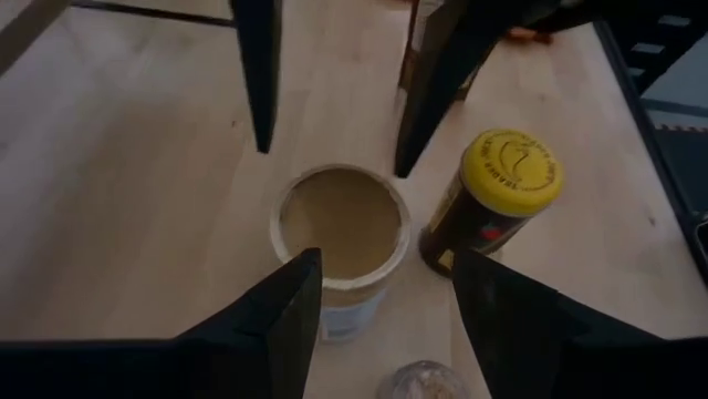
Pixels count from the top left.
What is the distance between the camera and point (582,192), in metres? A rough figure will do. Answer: 0.31 metres
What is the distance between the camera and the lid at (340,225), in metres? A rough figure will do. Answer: 0.16 metres
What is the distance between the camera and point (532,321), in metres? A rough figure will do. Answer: 0.07 metres
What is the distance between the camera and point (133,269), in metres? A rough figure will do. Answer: 0.24 metres
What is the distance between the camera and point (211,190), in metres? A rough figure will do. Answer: 0.28 metres
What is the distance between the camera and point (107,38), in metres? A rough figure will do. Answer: 0.36 metres
